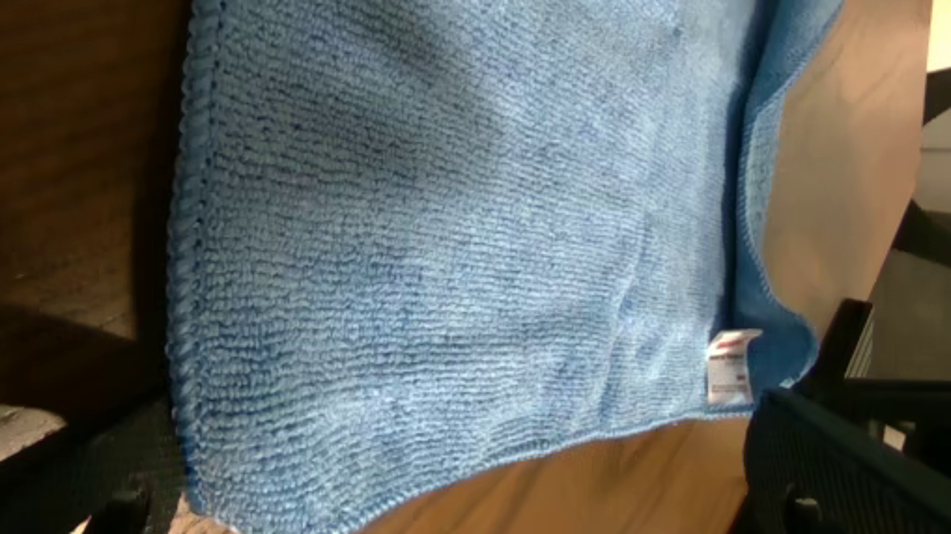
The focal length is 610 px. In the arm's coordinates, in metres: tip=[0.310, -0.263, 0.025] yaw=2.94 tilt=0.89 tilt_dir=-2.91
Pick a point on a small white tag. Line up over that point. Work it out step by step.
Small white tag: at (729, 389)
Going straight down, the gripper lands at: (336, 362)
Error right in the picture ≈ 0.198 m
Error up in the picture ≈ -0.068 m
Picture right, in the arm's axes = (cos(yaw), sin(yaw)) = (cos(2.94), sin(2.94)) = (-0.980, 0.200)
Picture up, in the arm's axes = (-sin(yaw), cos(yaw)) = (-0.200, -0.980)
Move = error right × picture right + error up × picture up = 0.198 × (-0.980, 0.200) + (-0.068) × (-0.200, -0.980) = (-0.180, 0.106) m
Goal = tip + move = (0.310, -0.263) + (-0.180, 0.106) = (0.130, -0.157) m
Distance to move = √((-0.180)² + 0.106²) = 0.209 m
Lined up before the move (within 0.02 m)? 0.209 ≥ 0.02, so no
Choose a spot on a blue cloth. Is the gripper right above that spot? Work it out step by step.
Blue cloth: at (505, 42)
Going straight down, the gripper lands at: (336, 362)
Error right in the picture ≈ 0.049 m
Error up in the picture ≈ 0.065 m
Picture right, in the arm's axes = (cos(yaw), sin(yaw)) = (cos(2.94), sin(2.94)) = (-0.980, 0.200)
Picture up, in the arm's axes = (-sin(yaw), cos(yaw)) = (-0.200, -0.980)
Move = error right × picture right + error up × picture up = 0.049 × (-0.980, 0.200) + 0.065 × (-0.200, -0.980) = (-0.061, -0.054) m
Goal = tip + move = (0.310, -0.263) + (-0.061, -0.054) = (0.249, -0.317) m
Distance to move = √((-0.061)² + (-0.054)²) = 0.081 m
Lined up (within 0.02 m)? 0.081 ≥ 0.02, so no
